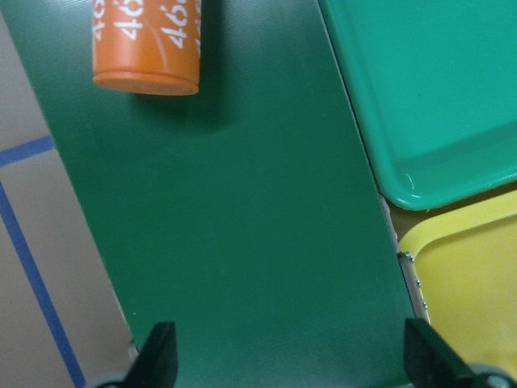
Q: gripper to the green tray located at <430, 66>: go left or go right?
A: right
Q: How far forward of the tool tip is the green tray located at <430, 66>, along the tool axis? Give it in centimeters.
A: approx. 10.6 cm
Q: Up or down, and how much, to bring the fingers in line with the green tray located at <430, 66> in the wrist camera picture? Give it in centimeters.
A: 13.2 cm up
